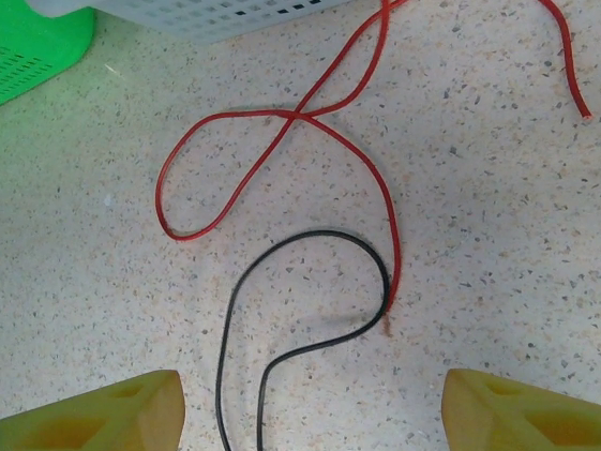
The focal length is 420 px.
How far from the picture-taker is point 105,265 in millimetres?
314

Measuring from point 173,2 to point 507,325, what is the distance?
0.233 meters

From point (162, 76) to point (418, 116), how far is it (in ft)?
0.657

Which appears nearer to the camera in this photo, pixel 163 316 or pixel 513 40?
pixel 513 40

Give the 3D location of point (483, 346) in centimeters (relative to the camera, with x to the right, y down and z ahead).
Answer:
(8.5, 5.6, 19.2)

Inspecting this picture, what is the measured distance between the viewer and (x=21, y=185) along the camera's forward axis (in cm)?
37.9

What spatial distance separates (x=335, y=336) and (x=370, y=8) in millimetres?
192

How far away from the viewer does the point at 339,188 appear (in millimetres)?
239

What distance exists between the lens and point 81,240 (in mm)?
331

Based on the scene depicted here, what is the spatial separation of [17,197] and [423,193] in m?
0.359

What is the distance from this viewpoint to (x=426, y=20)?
0.232 metres

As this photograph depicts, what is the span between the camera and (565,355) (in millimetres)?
177

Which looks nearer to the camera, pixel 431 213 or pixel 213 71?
pixel 431 213

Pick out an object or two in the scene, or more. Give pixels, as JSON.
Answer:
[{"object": "black cable", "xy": [327, 232]}]

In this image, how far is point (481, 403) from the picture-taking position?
0.238 ft

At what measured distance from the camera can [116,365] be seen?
29.3 cm

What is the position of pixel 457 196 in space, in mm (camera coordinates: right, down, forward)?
(79, -14, 209)

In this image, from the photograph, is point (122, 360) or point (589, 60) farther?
point (122, 360)
